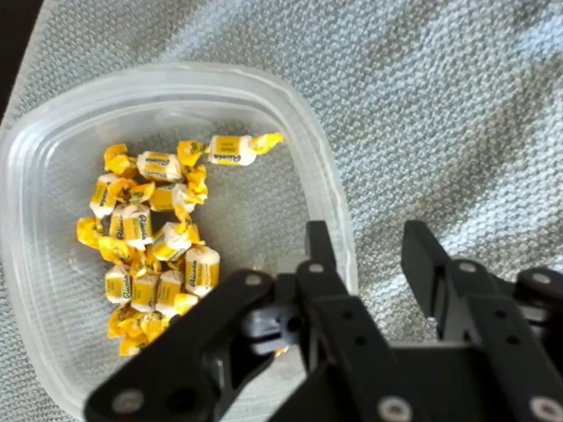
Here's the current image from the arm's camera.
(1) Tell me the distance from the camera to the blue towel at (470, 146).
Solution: 20.1 centimetres
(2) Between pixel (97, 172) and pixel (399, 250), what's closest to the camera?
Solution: pixel (399, 250)
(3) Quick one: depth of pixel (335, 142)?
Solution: 21.8 centimetres
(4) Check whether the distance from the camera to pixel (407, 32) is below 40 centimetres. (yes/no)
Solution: yes
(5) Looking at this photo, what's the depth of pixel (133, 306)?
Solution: 24.6 centimetres
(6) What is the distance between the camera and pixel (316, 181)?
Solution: 17.2 centimetres
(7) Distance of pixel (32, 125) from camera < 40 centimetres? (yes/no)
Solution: yes
